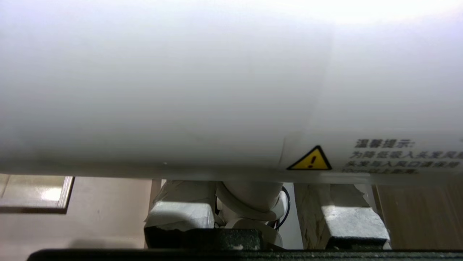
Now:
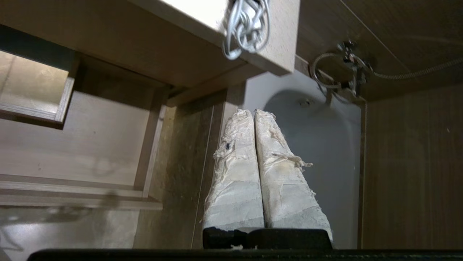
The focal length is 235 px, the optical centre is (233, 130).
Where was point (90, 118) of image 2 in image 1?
[93, 197]
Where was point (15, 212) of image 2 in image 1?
out of view
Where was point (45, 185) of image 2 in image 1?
out of view
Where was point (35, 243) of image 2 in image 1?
out of view
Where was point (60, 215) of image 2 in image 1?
out of view
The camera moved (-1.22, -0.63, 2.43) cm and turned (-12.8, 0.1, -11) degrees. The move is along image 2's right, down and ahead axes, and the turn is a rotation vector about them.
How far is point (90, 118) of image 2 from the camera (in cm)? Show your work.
In image 1: (93, 197)
Lens distortion: small
Corrected for the turn = (93, 197) rotated by (12.8, -0.1, 11) degrees = (91, 116)
Shift in y = 116 - 118 = -2 px, too small to triangulate
Depth by eye ≈ 74.6 cm
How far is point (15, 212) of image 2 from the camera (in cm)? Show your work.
In image 1: out of view, so can't triangulate
Depth by eye ≈ 81.4 cm
